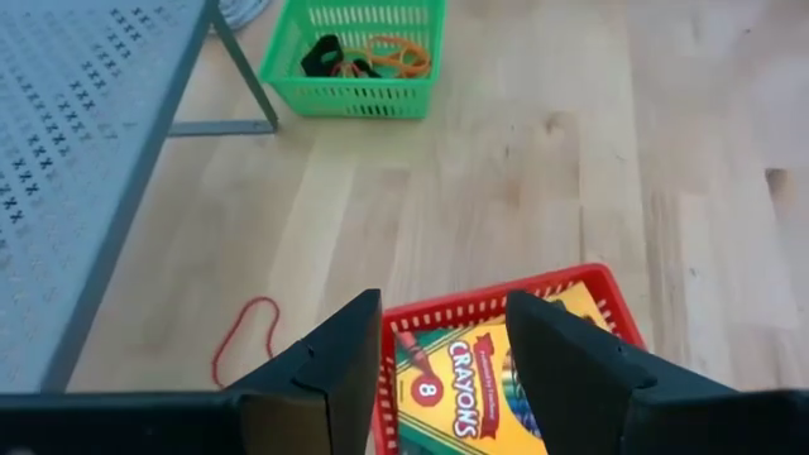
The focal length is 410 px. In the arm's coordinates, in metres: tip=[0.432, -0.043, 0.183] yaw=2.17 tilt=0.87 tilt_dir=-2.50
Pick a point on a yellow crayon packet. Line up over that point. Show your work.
Yellow crayon packet: pixel (474, 387)
Going straight down, the gripper lands at: (440, 387)
Gap right in the picture ≈ 0.018 m
Gap up in the picture ≈ 0.000 m
Picture right, in the arm's axes = (cos(yaw), sin(yaw)) = (cos(2.17), sin(2.17)) = (-0.564, 0.826)
Picture up, in the arm's axes = (-sin(yaw), cos(yaw)) = (-0.826, -0.564)
Move = gap right · picture right + gap up · picture up = 0.018 · (-0.564, 0.826) + 0.000 · (-0.826, -0.564) = (-0.010, 0.015) m
Goal = tip + move = (0.432, -0.043) + (-0.010, 0.015) = (0.422, -0.028) m
Distance to move = √((-0.010)² + 0.015²) = 0.018 m
Lined up to begin with (within 0.02 m)? 0.018 < 0.02, so yes
